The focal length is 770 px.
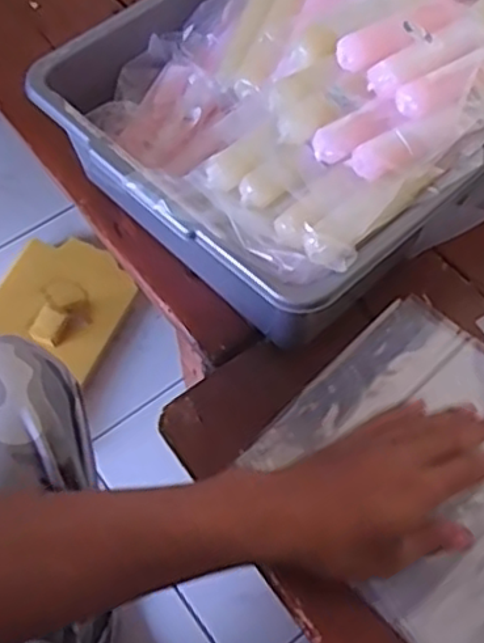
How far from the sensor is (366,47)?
0.540 metres

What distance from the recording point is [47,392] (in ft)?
1.612

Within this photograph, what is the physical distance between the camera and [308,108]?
51.7 centimetres

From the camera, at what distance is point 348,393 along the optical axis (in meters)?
0.591

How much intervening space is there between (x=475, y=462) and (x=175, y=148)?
0.337m

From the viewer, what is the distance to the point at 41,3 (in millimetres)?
807

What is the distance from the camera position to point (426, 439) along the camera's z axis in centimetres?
50.5

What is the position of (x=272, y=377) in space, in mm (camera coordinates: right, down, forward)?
(24, 43, 599)

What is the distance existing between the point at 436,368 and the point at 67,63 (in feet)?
1.242

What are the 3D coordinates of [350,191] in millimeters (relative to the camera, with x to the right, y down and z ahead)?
(73, -88, 511)

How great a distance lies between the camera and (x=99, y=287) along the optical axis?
948mm

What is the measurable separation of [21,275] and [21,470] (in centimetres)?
52.5

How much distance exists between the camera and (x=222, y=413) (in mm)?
588

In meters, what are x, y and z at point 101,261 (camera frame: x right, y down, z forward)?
(-0.177, -0.078, 0.971)

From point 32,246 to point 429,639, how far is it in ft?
2.269

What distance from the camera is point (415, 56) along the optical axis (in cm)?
53.1

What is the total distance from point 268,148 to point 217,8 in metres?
0.206

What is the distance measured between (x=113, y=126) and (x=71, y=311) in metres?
0.364
